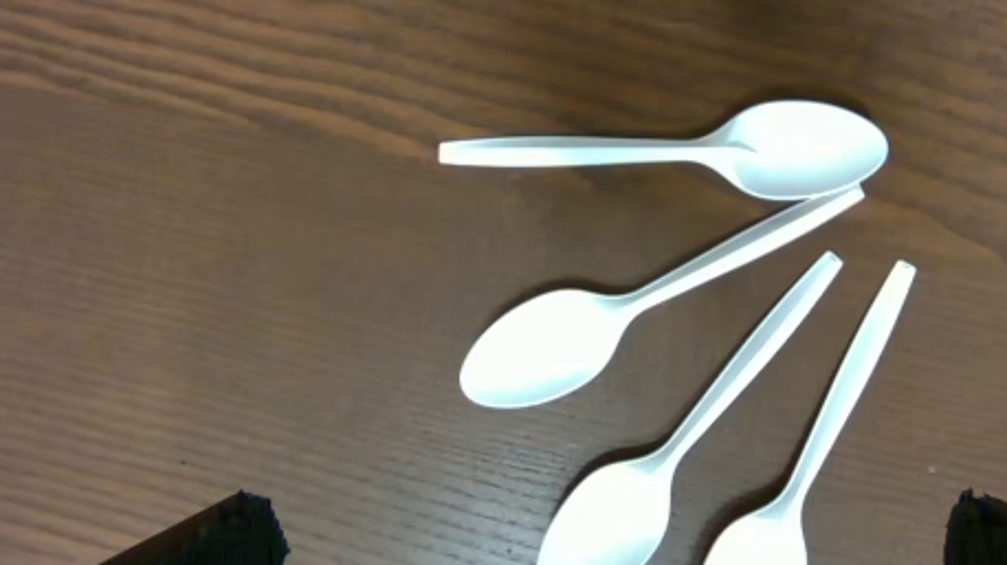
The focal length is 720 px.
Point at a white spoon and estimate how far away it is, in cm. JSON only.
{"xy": [799, 148], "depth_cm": 27.0}
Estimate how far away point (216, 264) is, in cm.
28.0
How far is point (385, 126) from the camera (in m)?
0.281
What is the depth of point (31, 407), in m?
0.279
